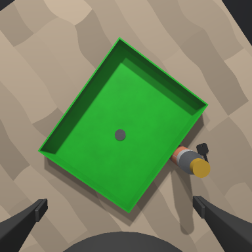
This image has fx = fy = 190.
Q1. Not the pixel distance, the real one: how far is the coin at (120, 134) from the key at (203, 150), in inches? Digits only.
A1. 7.6

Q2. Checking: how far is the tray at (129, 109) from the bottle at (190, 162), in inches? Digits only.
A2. 6.7

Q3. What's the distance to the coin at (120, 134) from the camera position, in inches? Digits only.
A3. 16.6

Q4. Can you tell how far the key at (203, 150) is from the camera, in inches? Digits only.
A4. 17.2

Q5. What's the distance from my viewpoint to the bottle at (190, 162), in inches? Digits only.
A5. 13.1

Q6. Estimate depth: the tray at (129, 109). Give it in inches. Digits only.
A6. 16.6

